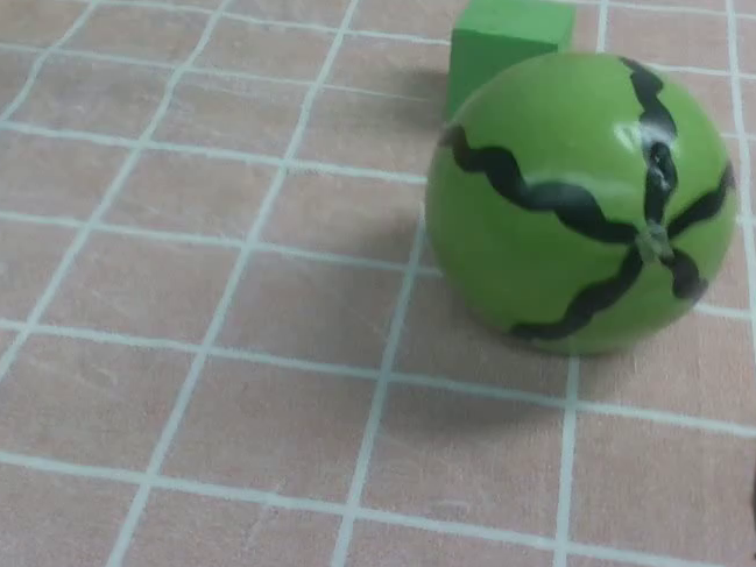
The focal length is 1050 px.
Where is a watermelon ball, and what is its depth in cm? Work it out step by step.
Position in the image: (579, 177)
Edges: (442, 136), (719, 267)
Apparent size = √((719 − 442)² + (267 − 136)²) = 306 px
Physical size ≈ 7.5 cm
Distance from the camera = focal length × physical size / apparent size = 1050 × 7.5 / 306 = 25.7 cm
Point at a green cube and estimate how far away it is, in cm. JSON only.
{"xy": [511, 29], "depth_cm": 33.9}
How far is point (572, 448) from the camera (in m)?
0.27
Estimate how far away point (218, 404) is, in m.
0.28
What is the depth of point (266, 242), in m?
0.32
